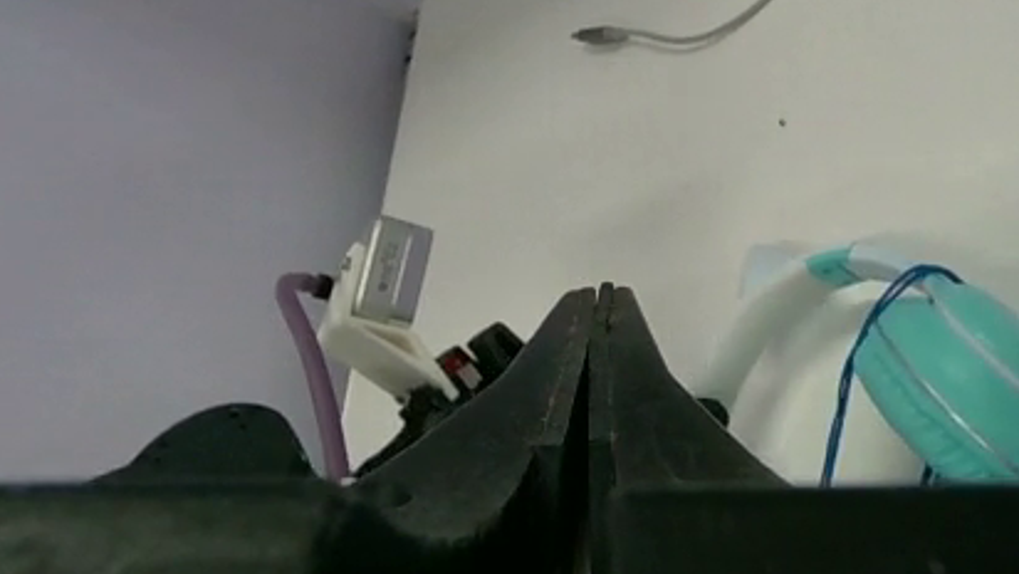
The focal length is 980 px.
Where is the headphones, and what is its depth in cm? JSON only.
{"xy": [960, 377], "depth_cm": 33.2}
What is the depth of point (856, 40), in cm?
51.7
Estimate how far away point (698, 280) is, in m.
0.545
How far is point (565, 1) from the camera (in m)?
0.765
